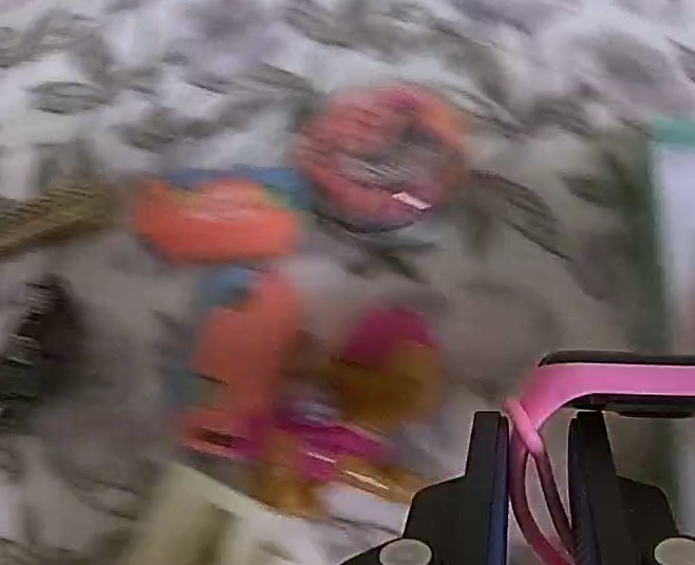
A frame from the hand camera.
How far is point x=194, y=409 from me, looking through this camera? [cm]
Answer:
22 centimetres
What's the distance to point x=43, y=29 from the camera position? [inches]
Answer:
14 inches
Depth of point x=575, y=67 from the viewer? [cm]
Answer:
30 centimetres
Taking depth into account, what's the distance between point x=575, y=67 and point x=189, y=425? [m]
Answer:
0.24 metres
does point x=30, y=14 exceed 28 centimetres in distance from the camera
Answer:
Yes
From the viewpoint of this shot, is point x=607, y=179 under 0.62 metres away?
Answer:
Yes
